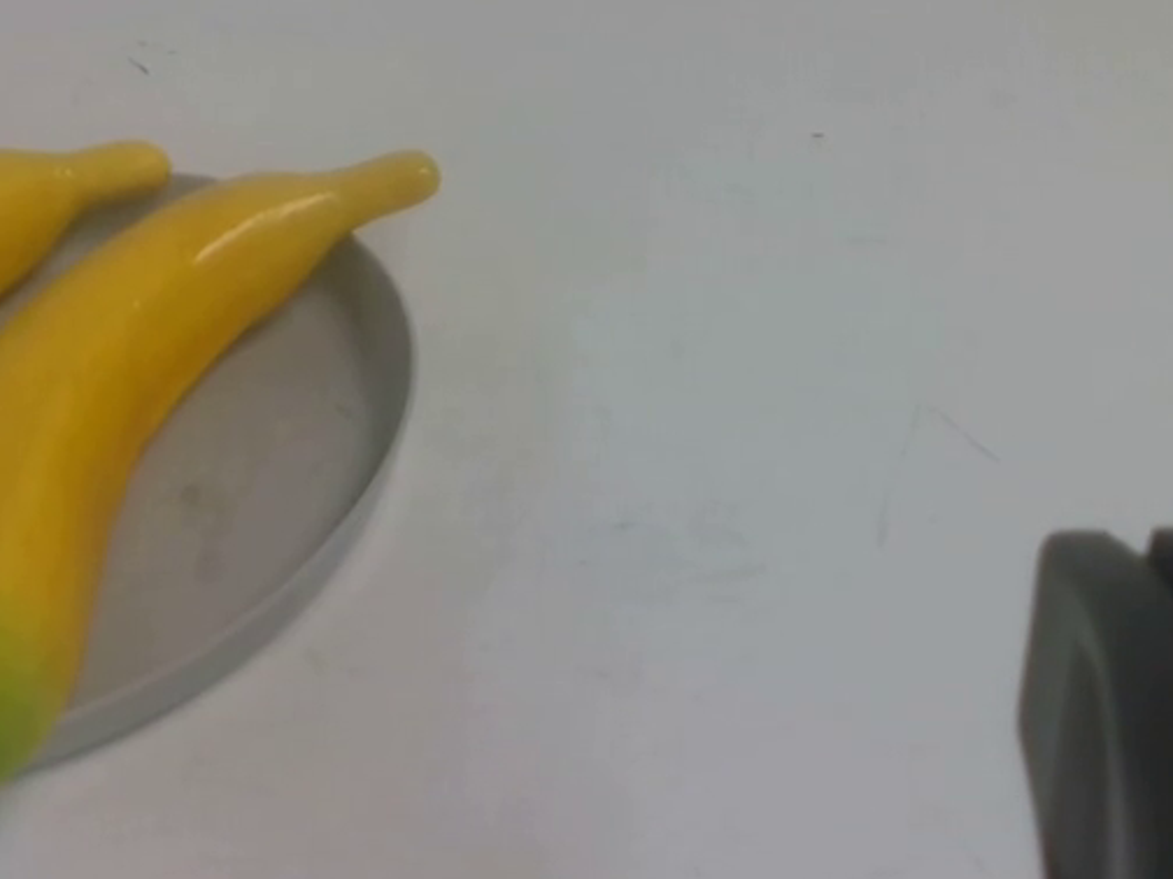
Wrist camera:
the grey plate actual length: 13.7 cm
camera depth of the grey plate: 32.9 cm
